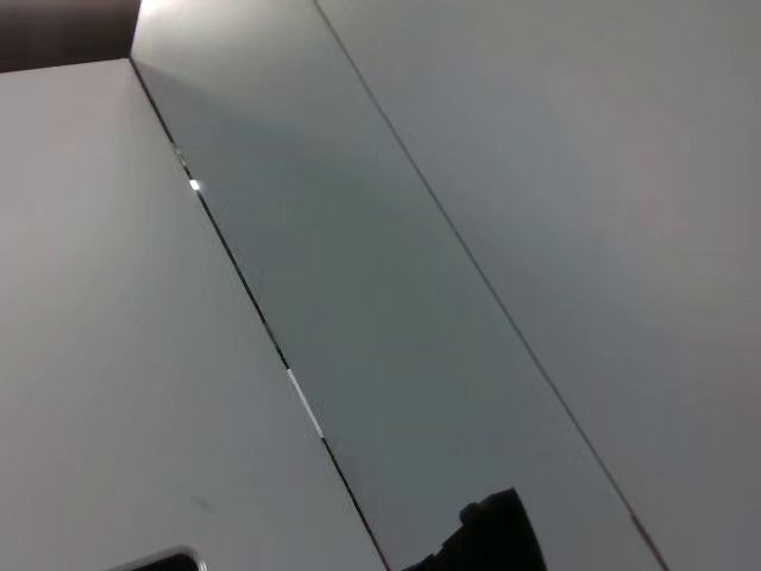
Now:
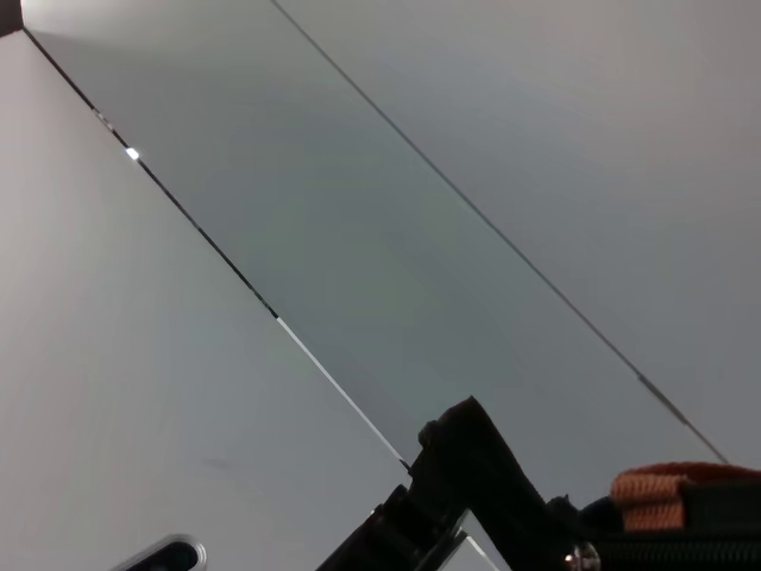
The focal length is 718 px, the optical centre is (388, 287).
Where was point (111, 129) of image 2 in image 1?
[183, 164]
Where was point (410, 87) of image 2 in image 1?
[477, 197]
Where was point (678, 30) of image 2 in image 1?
[732, 209]
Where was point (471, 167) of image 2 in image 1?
[515, 280]
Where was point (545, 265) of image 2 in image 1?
[563, 387]
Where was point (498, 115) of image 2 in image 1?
[552, 242]
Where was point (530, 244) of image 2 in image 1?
[554, 364]
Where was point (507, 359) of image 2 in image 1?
[505, 468]
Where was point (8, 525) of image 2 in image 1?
out of view
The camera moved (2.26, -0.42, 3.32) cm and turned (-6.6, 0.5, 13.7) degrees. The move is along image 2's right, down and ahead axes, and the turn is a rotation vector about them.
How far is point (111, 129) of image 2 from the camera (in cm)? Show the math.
Match in image 1: (183, 164)
Lens distortion: small
With the camera's turn undone = (183, 164) rotated by (6.6, -0.5, -13.7) degrees = (138, 132)
Shift in x = 138 - 111 = 27 px
Pixels from centre = 138 - 388 = -250 px
Depth = (focal length * move right - pixels from centre * move ahead) / shift = (718 * 2.26 - (-250) * 3.32) / 27 = (1622.68 - (-830)) / 27 = 2452.68 / 27 = 90.8 cm
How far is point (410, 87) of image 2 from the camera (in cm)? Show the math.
Match in image 1: (477, 197)
Lens distortion: small
With the camera's turn undone = (477, 197) rotated by (6.6, -0.5, -13.7) degrees = (438, 94)
Shift in x = 438 - 410 = 28 px
Pixels from centre = 438 - 388 = 50 px
Depth = (focal length * move right - pixels from centre * move ahead) / shift = (718 * 2.26 - 50 * 3.32) / 28 = (1622.68 - 166) / 28 = 1456.68 / 28 = 52.0 cm
